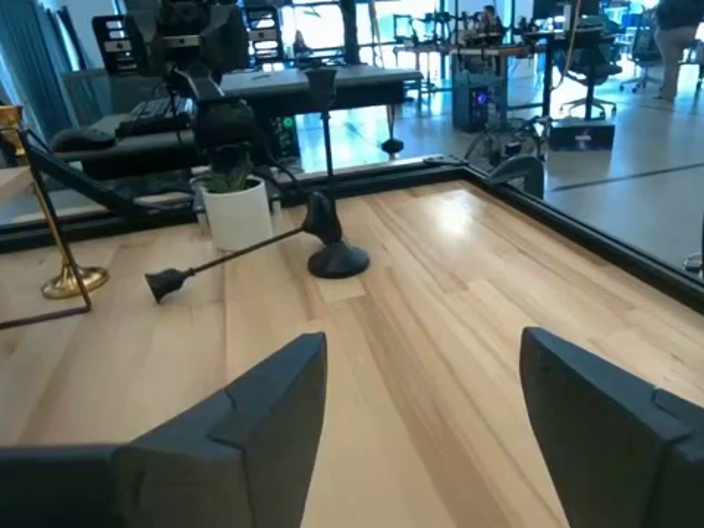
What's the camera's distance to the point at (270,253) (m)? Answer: 0.59 meters
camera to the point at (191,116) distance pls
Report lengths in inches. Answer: 26 inches
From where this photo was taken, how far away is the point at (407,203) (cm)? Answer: 72 centimeters
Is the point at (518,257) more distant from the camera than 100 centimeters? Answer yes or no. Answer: no
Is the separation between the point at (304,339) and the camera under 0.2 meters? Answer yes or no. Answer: yes
